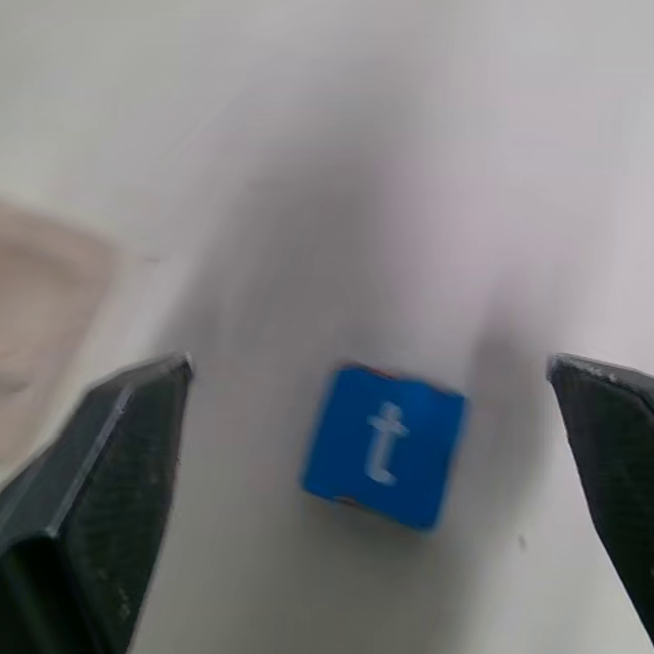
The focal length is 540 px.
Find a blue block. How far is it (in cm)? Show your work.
Pixel: (386, 435)
Opposite edges: (317, 426), (450, 464)
Size in pixels = sqrt((450 - 317)^2 + (464 - 426)^2) = 138 px
True size ≈ 2.9 cm
Depth = focal length * true size / size in pixels = 540 * 2.9 / 138 = 11.3 cm
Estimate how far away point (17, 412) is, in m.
0.132
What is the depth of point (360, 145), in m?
0.151
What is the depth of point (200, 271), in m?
0.143
